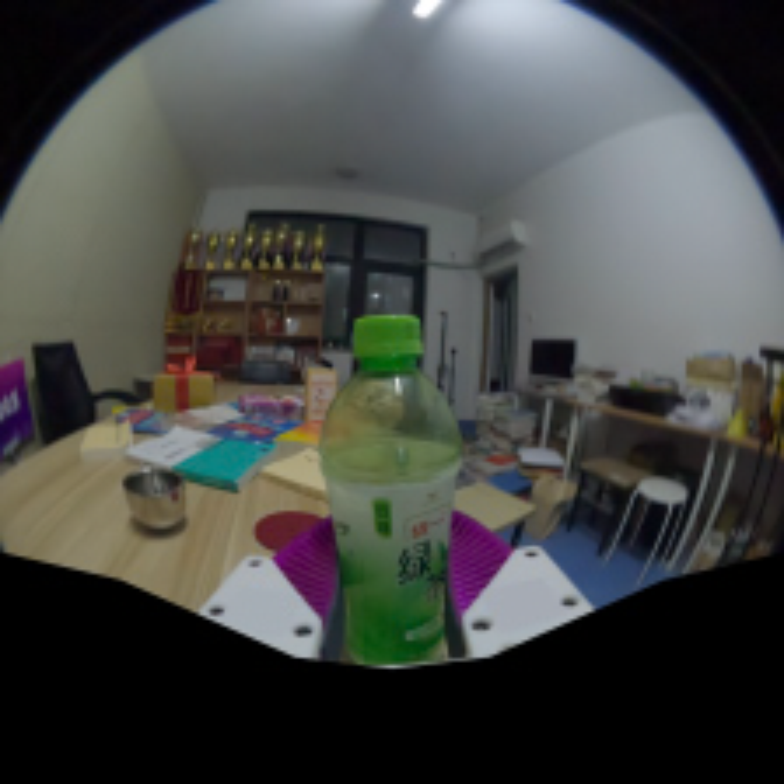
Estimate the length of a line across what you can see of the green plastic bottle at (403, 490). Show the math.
True size ≈ 4.2 cm
Edges: (327, 490), (453, 490)
Size in pixels = 453 - 327 = 126 px
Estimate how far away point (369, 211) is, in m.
3.229
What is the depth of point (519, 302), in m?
2.947
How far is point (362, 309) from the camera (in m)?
3.348
